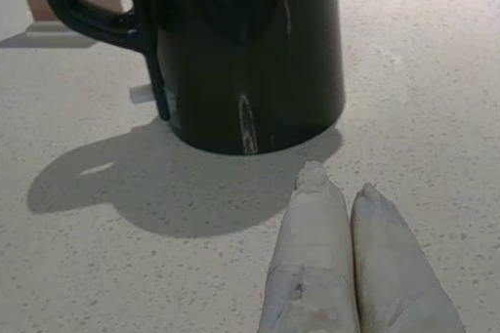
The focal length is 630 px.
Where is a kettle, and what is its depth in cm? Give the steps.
Pixel: (242, 16)
Edge pixels: (68, 27), (340, 27)
Apparent size = 340 - 68 = 272 px
Real size ~ 18.0 cm
Depth = focal length * real size / apparent size = 630 * 18.0 / 272 = 41.7 cm
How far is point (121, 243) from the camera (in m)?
0.393
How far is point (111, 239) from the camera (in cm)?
39.6
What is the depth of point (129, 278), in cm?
37.1
